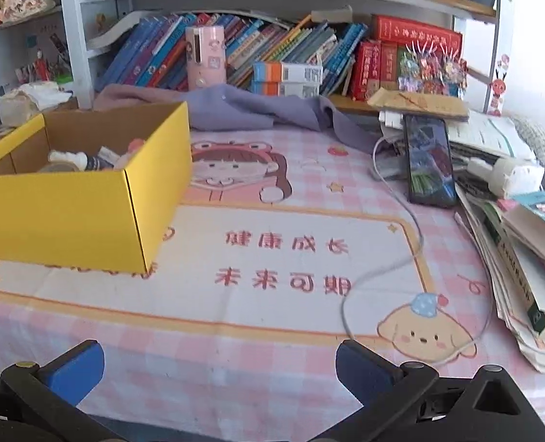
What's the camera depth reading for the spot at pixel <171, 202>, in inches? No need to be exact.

Approx. 16 in

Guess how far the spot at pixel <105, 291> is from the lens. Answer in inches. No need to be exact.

Approx. 13 in

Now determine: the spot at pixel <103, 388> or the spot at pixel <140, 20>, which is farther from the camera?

The spot at pixel <140, 20>

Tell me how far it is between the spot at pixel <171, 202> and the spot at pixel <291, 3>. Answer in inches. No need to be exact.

Approx. 27 in

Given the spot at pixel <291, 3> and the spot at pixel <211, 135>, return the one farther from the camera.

The spot at pixel <291, 3>

